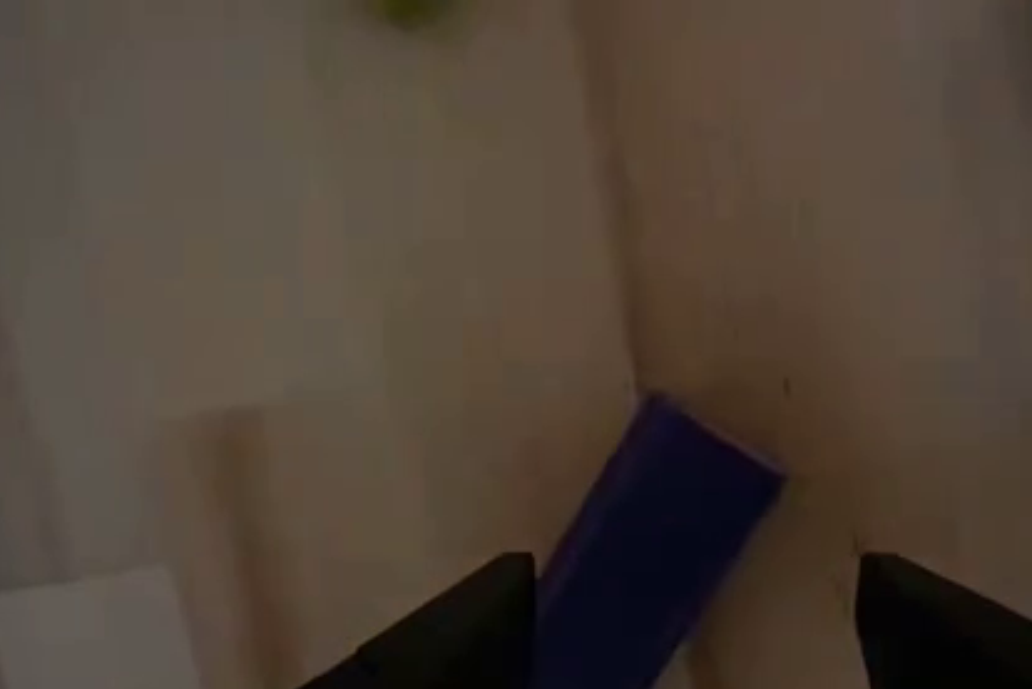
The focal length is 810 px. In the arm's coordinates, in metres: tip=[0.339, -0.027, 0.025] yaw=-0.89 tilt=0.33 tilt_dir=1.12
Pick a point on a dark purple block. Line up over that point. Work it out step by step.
Dark purple block: at (635, 598)
Spot straight below the gripper: (708, 567)
Error right in the image ≈ -0.012 m
Error up in the image ≈ -0.006 m
Image right, in the arm's axes = (cos(yaw), sin(yaw)) = (cos(-0.89), sin(-0.89)) = (0.629, -0.777)
Image up, in the arm's axes = (-sin(yaw), cos(yaw)) = (0.777, 0.629)
Move = error right × image right + error up × image up = -0.012 × (0.629, -0.777) + (-0.006) × (0.777, 0.629) = (-0.012, 0.006) m
New position = tip + move = (0.339, -0.027) + (-0.012, 0.006) = (0.327, -0.021) m
Length of the move = √((-0.012)² + 0.006²) = 0.013 m
Lined up to begin with (within 0.02 m)? 0.013 < 0.02, so yes
